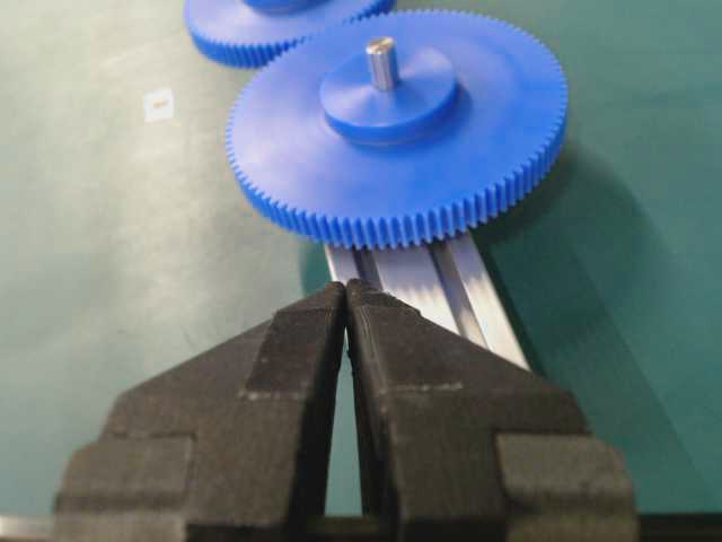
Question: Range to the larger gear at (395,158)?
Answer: About 300 mm.

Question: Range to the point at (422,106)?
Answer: About 302 mm.

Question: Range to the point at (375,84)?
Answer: About 314 mm.

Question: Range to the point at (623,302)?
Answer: About 296 mm.

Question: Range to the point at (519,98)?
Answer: About 310 mm.

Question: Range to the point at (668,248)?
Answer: About 309 mm.

